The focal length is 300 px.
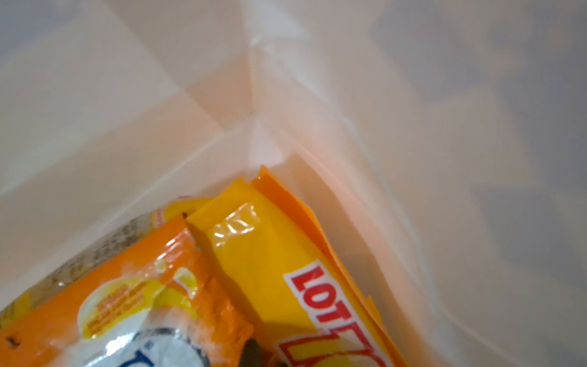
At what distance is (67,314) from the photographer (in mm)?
88

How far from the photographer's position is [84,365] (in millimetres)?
85

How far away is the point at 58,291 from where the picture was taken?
0.092m

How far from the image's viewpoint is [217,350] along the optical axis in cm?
8.8

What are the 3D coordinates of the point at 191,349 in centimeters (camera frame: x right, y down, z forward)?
(-3.2, 4.9, 8.8)

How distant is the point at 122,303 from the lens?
0.090 metres

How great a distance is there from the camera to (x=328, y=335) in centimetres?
8.9

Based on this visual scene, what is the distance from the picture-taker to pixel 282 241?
96 millimetres

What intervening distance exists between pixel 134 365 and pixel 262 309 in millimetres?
43

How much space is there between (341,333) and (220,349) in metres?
0.038

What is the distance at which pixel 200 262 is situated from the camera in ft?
0.310

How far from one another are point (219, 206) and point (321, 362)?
0.057 meters

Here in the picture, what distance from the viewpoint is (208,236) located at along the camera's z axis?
9.7 centimetres

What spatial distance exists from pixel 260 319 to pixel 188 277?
0.088 ft

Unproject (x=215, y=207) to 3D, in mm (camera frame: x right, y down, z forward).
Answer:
(-27, 8, 100)

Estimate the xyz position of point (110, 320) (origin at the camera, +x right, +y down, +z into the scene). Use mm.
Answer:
(-59, 41, 89)
